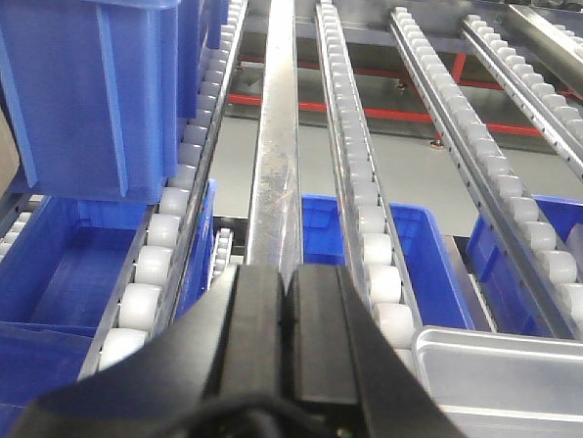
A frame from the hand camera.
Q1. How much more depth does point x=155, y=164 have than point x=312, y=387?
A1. 27.8 cm behind.

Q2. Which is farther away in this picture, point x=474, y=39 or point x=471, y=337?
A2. Point x=474, y=39 sits farther back.

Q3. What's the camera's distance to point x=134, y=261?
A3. Roughly 35.5 cm.

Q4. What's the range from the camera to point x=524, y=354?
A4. Its depth is about 31.1 cm.

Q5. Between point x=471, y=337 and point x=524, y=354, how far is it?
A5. Straight line: 3.4 cm.

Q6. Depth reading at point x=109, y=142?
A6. It's about 32.6 cm away.

